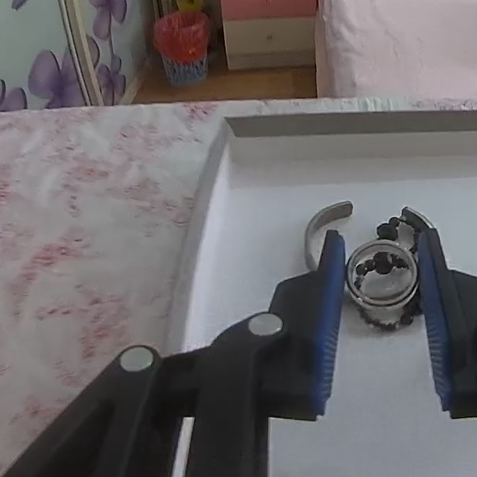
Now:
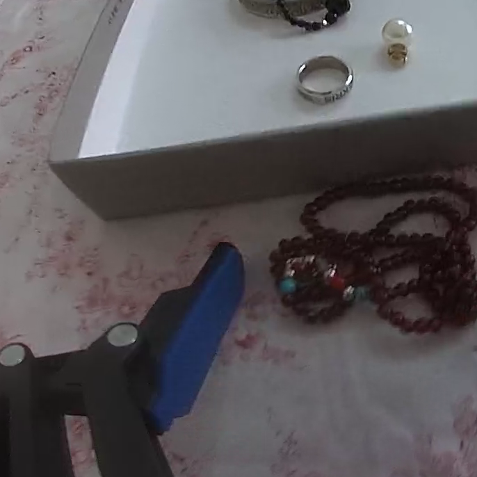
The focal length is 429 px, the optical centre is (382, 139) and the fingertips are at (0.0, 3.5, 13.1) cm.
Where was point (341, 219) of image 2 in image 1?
out of view
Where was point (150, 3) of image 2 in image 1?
[210, 253]
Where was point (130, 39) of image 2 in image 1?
[196, 304]
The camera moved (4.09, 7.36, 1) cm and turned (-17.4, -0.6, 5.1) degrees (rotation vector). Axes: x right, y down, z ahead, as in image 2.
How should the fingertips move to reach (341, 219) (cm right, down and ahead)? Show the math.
Same point in image 1: out of view, so can't triangulate
Estimated depth ≈ 12.8 cm
Right of the camera = (x − centre x) × depth ÷ focal length = (341 − 382) × 12.8 ÷ 429 = -1.2 cm
Down from the camera = (y − centre y) × depth ÷ focal length = (219 − 139) × 12.8 ÷ 429 = 2.4 cm
From the fingertips = (right, down, depth) − fingertips = (-1.2, 2.4, 12.8) − (0.0, 3.5, 13.1) = (-1.2, -1.1, -0.3) cm
Is that point where the fingertips would close? maybe
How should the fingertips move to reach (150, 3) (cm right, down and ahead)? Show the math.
Same point in image 1: (210, 253)
Lens distortion: too large to triangulate
Estimated depth ≈ 18.9 cm
Right of the camera ≈ -11.9 cm
Down from the camera ≈ -7.0 cm
From the fingertips = (right, down, depth) − fingertips = (-11.9, -7.0, 18.9) − (0.0, 3.5, 13.1) = (-11.9, -10.5, 5.8) cm
Is that point where the fingertips would close? no
